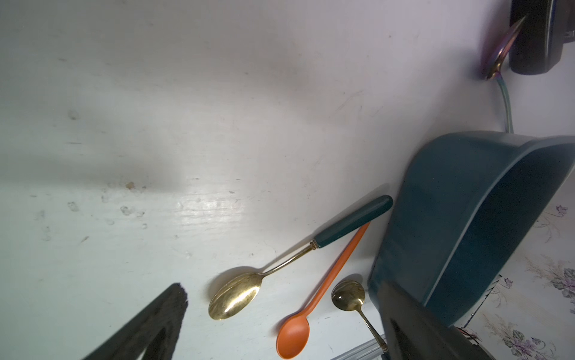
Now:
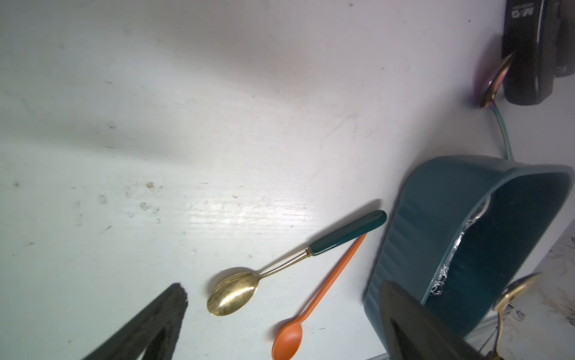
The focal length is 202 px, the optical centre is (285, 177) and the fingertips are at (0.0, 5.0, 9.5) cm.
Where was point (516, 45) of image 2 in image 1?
[528, 6]
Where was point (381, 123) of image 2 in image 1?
[387, 100]
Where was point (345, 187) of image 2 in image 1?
[350, 172]
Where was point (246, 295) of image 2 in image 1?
[249, 295]
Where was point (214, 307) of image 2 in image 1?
[216, 312]
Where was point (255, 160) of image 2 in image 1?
[252, 149]
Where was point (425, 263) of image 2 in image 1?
[435, 248]
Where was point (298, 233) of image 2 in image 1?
[302, 226]
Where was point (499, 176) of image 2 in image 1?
[515, 151]
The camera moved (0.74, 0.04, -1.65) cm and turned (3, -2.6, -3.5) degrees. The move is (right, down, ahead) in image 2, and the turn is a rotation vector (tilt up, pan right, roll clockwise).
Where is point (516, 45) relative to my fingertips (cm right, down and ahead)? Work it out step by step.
Same point in image 1: (528, 6)
Lens distortion: small
Without the rotation = (528, 6) rotated by (-3, 2.6, 3.5) degrees = (551, 30)
Disparity in x = 551 - 516 = 35 px
Pixels from centre = 551 - 285 = 266 px
Depth = (focal length · move right - pixels from centre · move ahead) / disparity = (202 · 0.74 - 266 · (-1.65)) / 35 = (149.48 - (-438.9)) / 35 = 588.38 / 35 = 16.8 cm
Right of the camera ≈ 19.4 cm
Down from the camera ≈ -10.4 cm
From the fingertips = (right, down, depth) - fingertips = (19.4, -10.4, 16.8) - (0.0, 5.0, 9.5) = (19.4, -15.4, 7.3) cm
Between the fingers? no
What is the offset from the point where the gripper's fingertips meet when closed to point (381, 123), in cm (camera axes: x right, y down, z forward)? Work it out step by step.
Same point in image 1: (387, 100)
Lens distortion: small
Without the rotation = (387, 100) rotated by (-3, 2.6, 3.5) degrees = (401, 117)
Disparity in x = 401 - 381 = 20 px
Pixels from centre = 401 - 285 = 116 px
Depth = (focal length · move right - pixels from centre · move ahead) / disparity = (202 · 0.74 - 116 · (-1.65)) / 20 = (149.48 - (-191.4)) / 20 = 340.88 / 20 = 17.0 cm
Right of the camera ≈ 8.2 cm
Down from the camera ≈ -4.3 cm
From the fingertips = (right, down, depth) - fingertips = (8.2, -4.3, 17.0) - (0.0, 5.0, 9.5) = (8.2, -9.3, 7.5) cm
Between the fingers? no
